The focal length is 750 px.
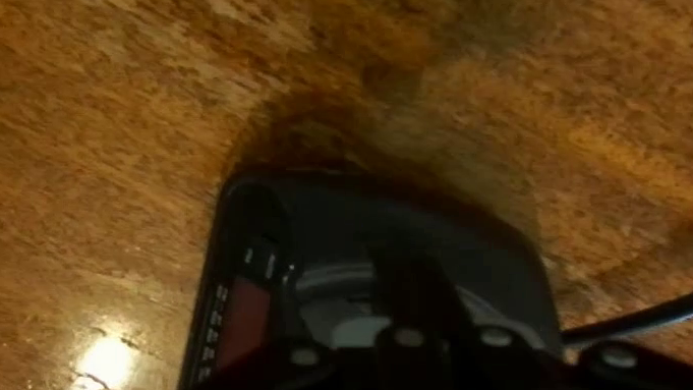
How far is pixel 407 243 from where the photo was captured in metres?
0.195

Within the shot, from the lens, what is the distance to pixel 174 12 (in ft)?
0.717

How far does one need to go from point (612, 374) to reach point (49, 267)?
0.174 m

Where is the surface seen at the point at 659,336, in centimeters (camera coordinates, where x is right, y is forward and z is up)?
(10.2, 25.5, -4.7)

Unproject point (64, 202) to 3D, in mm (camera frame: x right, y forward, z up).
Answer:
(-88, 225, -2)

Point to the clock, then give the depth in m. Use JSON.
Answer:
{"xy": [326, 215], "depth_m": 0.195}

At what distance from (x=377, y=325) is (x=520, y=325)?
0.125 feet

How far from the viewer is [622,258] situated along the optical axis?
9.77 inches

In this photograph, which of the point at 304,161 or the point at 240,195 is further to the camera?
the point at 304,161

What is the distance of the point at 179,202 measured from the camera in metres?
0.229

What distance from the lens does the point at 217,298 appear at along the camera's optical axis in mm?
213

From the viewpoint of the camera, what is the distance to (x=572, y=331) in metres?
0.235

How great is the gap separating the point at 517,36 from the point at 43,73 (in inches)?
5.59

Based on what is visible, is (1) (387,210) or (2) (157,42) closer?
(1) (387,210)

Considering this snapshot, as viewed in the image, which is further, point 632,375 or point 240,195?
point 240,195

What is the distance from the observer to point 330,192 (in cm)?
19.9

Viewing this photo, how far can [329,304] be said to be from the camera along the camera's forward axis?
0.624ft

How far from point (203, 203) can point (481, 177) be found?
0.087 metres
